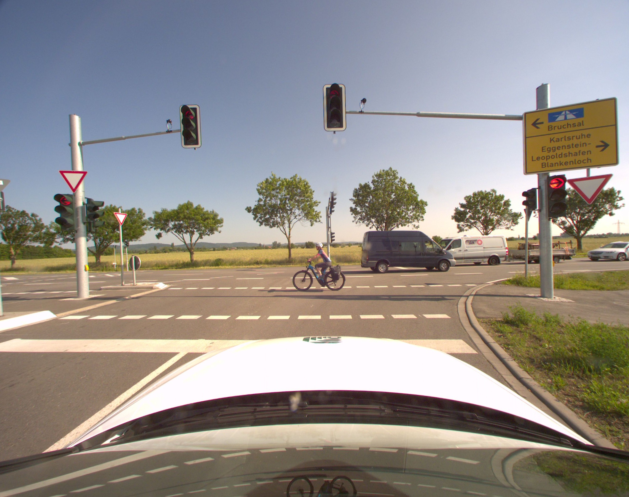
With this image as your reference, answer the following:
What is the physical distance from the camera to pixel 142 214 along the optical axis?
38966 mm

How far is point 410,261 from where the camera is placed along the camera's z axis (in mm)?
14175

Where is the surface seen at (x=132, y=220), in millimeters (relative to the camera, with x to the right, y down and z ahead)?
(-29507, -4097, 37278)

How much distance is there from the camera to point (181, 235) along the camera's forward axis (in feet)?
115

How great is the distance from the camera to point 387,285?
910cm

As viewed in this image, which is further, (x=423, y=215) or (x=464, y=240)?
(x=423, y=215)

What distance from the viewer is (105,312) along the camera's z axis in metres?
5.85

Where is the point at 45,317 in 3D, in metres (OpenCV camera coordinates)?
(-6.32, 1.59, 5.42)

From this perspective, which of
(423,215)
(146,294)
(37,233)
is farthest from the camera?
(37,233)

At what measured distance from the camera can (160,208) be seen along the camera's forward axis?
32.2 m

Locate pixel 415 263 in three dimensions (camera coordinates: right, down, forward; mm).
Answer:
(5832, 973, 14242)

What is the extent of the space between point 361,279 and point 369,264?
3045 mm

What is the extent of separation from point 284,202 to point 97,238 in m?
28.7

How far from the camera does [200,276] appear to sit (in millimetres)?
15121

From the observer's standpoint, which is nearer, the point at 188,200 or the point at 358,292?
the point at 358,292

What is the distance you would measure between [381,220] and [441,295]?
87.0ft

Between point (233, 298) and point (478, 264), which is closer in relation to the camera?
point (233, 298)

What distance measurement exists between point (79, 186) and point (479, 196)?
40650mm

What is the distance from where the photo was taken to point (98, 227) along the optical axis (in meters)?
8.53

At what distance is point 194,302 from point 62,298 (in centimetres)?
501

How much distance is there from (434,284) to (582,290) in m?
4.43

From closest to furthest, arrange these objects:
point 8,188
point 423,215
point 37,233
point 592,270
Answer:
point 8,188
point 592,270
point 423,215
point 37,233

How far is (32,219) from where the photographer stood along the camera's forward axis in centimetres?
3657
